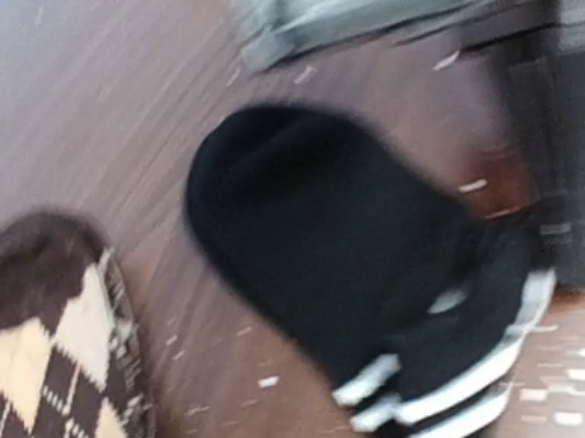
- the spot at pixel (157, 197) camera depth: 0.221 m
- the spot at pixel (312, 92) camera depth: 0.235 m
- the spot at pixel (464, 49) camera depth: 0.156 m
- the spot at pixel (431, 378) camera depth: 0.123 m
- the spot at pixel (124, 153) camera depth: 0.245 m
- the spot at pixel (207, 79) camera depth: 0.262 m
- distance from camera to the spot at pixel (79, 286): 0.185 m
